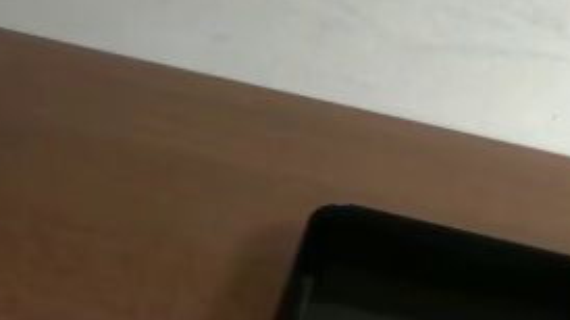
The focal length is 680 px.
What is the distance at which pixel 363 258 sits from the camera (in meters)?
0.396

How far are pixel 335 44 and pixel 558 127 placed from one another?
218 mm

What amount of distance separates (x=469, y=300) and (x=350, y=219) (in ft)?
0.284

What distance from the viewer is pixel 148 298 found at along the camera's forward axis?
366 millimetres

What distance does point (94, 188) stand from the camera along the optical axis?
451 mm

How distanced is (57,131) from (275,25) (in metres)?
0.206

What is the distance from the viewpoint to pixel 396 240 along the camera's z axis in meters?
0.387

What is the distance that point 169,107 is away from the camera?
1.873 feet

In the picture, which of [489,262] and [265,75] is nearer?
[489,262]

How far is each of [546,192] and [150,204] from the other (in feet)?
1.027

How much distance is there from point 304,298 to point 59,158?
0.205m

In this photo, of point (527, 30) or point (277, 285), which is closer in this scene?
point (277, 285)

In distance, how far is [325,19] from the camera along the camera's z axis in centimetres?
59.7

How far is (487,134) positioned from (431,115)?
0.183ft

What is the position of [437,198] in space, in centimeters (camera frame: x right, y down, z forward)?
(11.6, 2.9, 50.1)

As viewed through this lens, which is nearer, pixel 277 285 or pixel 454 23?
pixel 277 285

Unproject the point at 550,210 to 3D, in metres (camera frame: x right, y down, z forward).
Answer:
(0.210, 0.040, 0.509)

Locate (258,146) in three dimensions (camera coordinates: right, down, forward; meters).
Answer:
(-0.018, -0.010, 0.536)

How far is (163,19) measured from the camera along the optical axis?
0.627 meters

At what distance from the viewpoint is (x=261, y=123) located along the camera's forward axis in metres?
0.569

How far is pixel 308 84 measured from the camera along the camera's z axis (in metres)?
0.627
